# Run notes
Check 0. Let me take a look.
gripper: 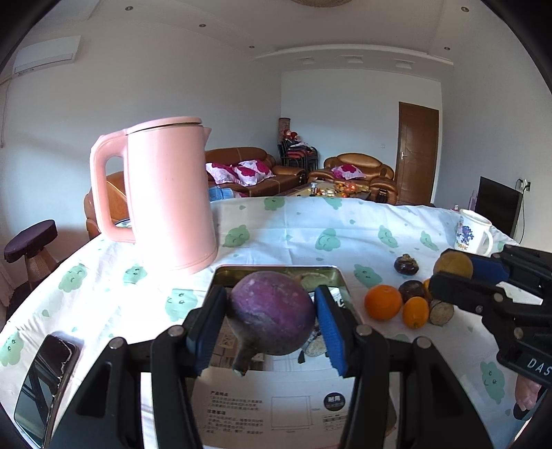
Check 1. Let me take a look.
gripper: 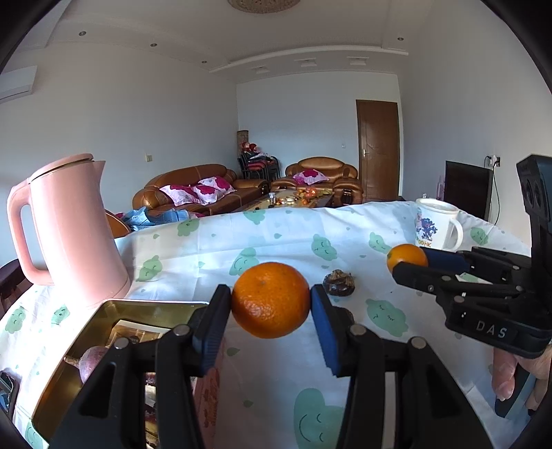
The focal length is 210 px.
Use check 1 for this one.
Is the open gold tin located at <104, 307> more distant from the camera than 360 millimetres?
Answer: no
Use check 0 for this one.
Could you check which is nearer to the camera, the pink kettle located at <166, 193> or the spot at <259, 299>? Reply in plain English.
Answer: The spot at <259, 299> is closer to the camera.
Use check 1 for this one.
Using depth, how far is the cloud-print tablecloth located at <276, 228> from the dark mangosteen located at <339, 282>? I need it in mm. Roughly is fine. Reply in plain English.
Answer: Close to 181 millimetres.
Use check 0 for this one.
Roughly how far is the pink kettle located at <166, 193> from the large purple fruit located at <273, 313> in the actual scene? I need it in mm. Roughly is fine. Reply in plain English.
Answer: About 229 millimetres, straight-line.
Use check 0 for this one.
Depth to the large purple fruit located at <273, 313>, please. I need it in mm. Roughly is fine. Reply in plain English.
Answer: 97 millimetres.
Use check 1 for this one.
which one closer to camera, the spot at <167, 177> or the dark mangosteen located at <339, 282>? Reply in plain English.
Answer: The closer one is the dark mangosteen located at <339, 282>.
